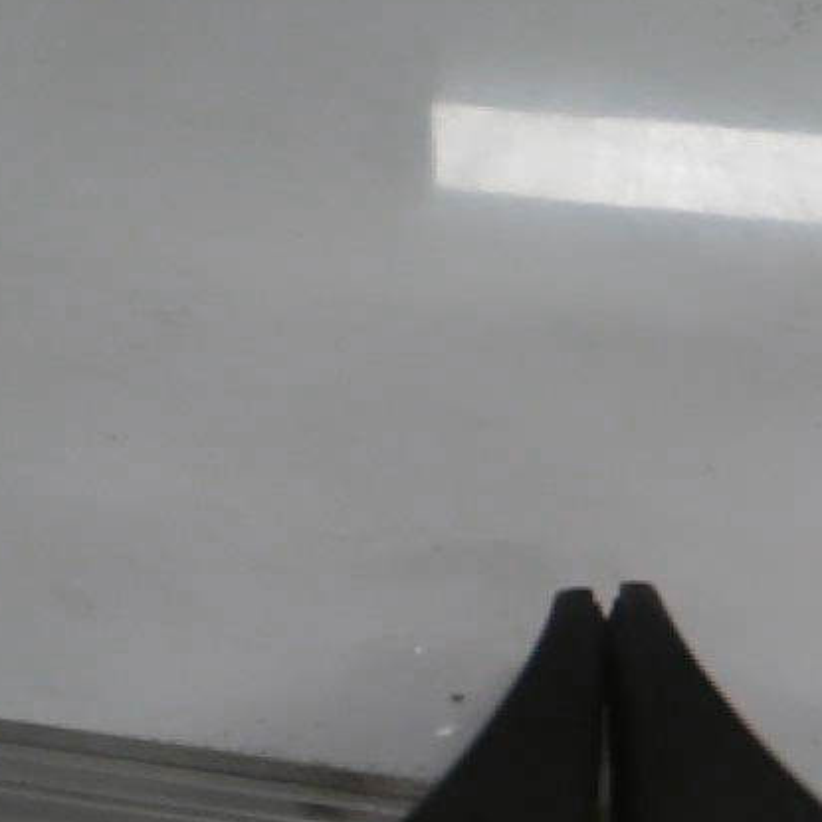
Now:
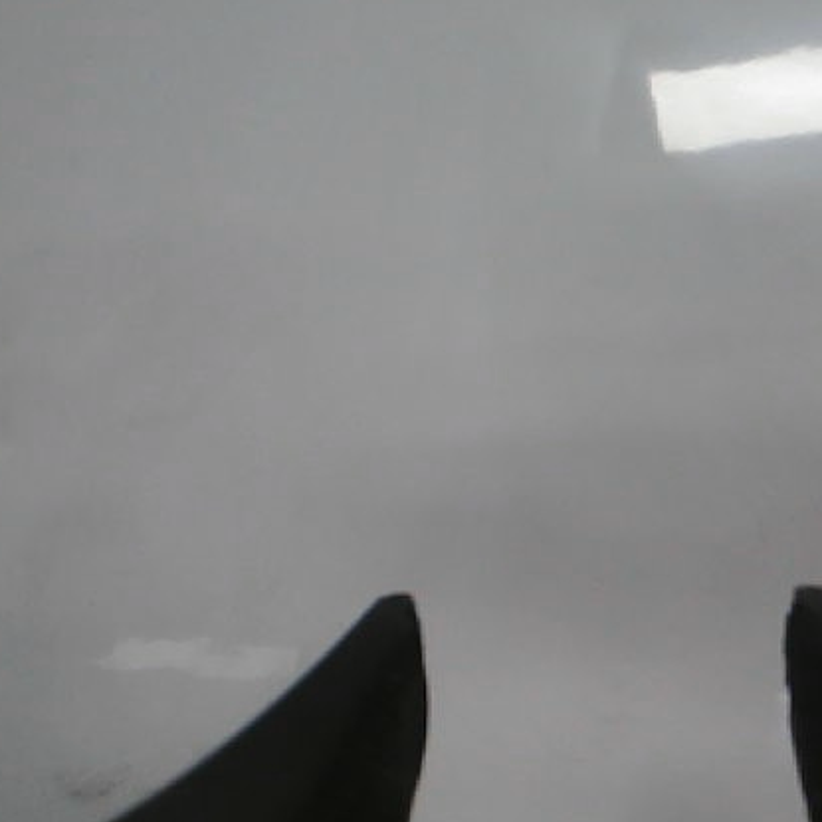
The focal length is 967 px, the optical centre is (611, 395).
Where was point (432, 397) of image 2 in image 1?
out of view
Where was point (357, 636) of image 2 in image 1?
on the gripper
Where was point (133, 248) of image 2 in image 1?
out of view
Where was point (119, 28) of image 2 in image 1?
out of view
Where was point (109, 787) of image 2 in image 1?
out of view
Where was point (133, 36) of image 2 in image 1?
out of view
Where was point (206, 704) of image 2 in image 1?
out of view
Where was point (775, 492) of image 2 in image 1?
[456, 59]
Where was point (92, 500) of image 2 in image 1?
out of view
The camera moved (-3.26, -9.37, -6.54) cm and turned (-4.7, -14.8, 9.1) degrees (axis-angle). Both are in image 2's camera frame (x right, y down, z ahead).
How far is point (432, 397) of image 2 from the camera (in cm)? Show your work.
Match in image 1: out of view, so can't triangulate
Estimated depth ≈ 25.6 cm
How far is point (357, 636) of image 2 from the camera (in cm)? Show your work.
Match in image 1: it moves with the camera, so can't triangulate
Estimated depth ≈ 10.1 cm
